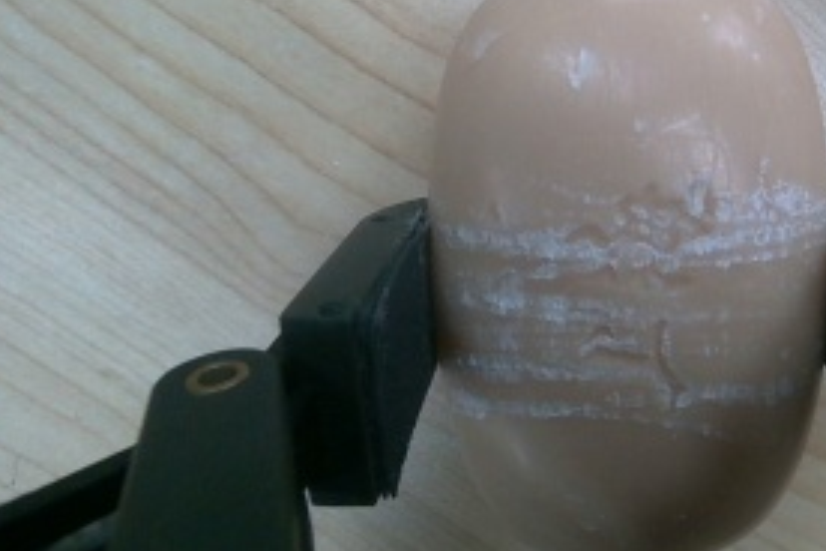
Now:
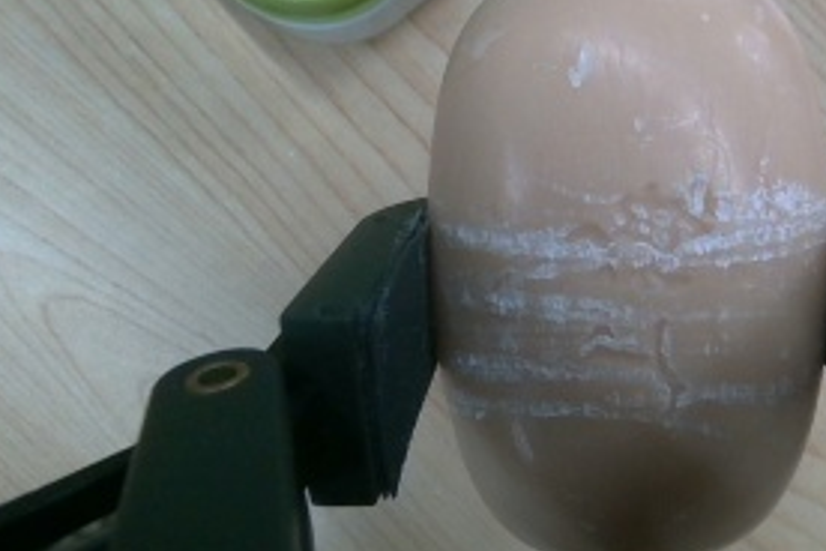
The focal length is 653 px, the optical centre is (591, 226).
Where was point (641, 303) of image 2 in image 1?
moved
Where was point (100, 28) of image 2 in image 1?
out of view
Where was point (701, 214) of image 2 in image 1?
moved
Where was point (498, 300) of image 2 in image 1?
moved
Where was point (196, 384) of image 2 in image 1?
on the gripper
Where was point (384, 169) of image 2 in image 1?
out of view
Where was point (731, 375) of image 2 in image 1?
moved
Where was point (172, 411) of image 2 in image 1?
on the gripper
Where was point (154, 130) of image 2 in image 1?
out of view
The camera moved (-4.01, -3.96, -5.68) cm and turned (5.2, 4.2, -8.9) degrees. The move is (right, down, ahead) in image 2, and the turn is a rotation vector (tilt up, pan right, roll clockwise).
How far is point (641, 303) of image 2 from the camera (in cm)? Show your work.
Same point in image 1: it moved, so can't triangulate
Depth ~ 7.3 cm
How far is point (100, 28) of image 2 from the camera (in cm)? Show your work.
Same point in image 1: out of view, so can't triangulate
Depth ~ 15.3 cm
